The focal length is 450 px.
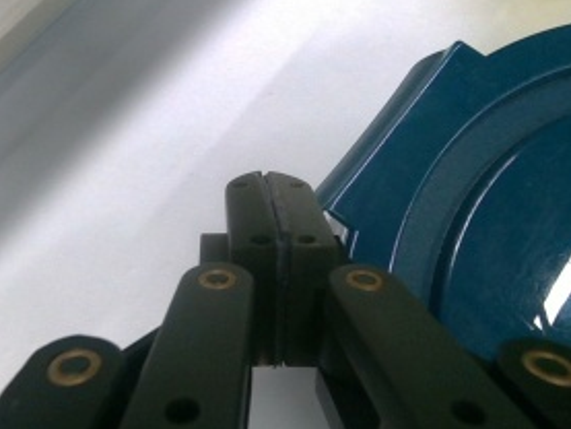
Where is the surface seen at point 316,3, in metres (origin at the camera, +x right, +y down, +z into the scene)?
(0.012, -0.083, 0.179)

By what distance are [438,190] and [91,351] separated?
7.2cm

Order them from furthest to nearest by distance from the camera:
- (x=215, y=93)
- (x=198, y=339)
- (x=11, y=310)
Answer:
(x=215, y=93)
(x=11, y=310)
(x=198, y=339)

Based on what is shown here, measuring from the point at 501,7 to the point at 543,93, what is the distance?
118mm

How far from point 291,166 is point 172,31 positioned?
69 mm

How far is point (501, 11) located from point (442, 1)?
0.025 m

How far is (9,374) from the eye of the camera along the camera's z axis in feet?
0.447

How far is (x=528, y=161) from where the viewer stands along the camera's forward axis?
98 mm

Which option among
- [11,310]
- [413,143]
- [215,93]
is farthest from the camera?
[215,93]

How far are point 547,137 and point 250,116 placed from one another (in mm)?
97

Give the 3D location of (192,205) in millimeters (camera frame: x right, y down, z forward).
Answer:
(-33, -3, 156)

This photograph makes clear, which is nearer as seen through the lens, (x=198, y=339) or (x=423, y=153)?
(x=198, y=339)

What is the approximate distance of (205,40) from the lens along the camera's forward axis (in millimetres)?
169

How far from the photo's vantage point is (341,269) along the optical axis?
0.266ft

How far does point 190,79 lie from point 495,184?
113 mm

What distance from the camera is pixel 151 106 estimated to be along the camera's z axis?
0.527 feet

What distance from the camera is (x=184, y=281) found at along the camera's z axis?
2.97 inches

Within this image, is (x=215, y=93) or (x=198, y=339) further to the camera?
(x=215, y=93)

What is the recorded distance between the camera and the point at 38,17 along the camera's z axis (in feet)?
0.497

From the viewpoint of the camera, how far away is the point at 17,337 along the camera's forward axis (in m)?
0.138

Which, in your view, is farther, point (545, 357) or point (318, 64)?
point (318, 64)

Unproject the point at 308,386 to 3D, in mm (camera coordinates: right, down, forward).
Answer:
(7, 58, 151)

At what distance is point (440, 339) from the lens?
6.5 cm
